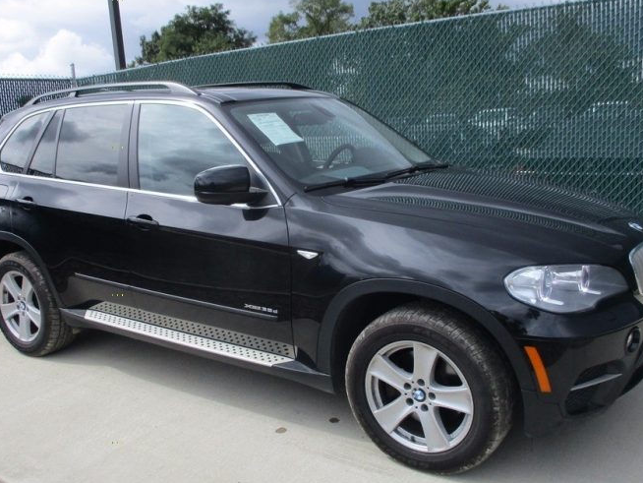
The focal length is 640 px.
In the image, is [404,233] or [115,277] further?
[115,277]

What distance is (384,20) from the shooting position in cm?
4208

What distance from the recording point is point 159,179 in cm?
368

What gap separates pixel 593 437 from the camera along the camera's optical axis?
319 centimetres

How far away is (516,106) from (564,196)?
2.74 metres

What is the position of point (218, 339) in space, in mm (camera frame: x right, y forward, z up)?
(-565, 3486, -540)

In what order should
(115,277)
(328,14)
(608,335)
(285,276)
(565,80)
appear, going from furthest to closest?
(328,14)
(565,80)
(115,277)
(285,276)
(608,335)

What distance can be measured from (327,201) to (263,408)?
133cm

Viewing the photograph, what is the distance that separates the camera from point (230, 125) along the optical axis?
3.46 metres

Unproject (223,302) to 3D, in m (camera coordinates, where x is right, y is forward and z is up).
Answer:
(-0.52, 3.39, -0.33)

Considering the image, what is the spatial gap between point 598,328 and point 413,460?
3.33 ft

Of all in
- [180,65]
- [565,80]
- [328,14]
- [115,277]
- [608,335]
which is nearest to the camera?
[608,335]

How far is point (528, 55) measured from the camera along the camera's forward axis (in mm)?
5798

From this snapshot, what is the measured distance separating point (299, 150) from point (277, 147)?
0.14 meters

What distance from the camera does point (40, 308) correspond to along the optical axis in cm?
434

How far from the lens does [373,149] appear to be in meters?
3.91

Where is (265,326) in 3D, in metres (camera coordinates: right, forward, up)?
(-0.29, 3.27, -0.43)

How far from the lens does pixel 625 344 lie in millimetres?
2676

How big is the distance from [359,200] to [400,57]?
3819mm

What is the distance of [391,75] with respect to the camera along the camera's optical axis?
6.58 meters

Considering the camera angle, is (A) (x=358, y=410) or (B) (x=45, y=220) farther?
(B) (x=45, y=220)

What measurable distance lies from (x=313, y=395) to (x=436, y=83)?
3.73 metres

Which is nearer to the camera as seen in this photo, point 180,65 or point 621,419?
point 621,419
